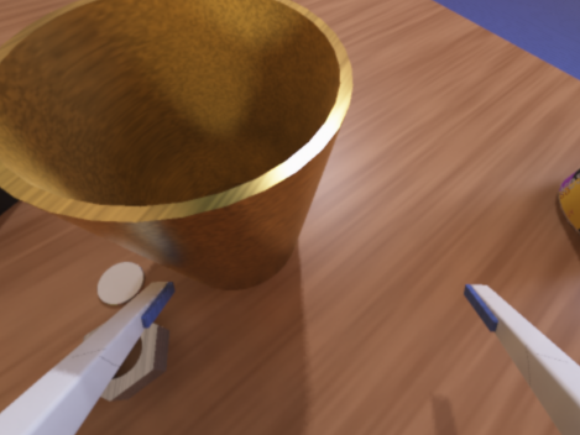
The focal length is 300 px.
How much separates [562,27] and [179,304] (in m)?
2.732

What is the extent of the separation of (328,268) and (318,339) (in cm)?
3.1

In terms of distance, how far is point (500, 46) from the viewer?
0.756 feet

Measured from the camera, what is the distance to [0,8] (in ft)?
0.820

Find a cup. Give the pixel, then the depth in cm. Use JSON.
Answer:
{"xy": [168, 122], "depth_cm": 12.4}

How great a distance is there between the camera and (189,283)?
14.5 centimetres

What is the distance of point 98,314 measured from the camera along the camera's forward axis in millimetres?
140

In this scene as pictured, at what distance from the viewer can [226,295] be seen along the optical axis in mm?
142

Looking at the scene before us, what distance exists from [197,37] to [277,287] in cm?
10.5

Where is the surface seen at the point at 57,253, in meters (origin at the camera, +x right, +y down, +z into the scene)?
(-0.107, 0.016, 0.153)

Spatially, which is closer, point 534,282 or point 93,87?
point 93,87

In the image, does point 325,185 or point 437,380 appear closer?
point 437,380

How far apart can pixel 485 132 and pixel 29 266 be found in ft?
0.853

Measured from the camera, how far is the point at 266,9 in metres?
0.091

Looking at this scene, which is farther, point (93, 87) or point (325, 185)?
point (325, 185)

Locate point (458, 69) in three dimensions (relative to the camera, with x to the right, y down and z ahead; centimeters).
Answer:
(13.0, -11.4, 21.6)

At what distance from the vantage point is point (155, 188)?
0.131 m

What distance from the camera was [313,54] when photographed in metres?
0.088

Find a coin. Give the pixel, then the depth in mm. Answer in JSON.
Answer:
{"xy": [121, 283], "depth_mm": 143}

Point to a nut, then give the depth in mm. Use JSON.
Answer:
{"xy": [145, 367], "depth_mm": 117}
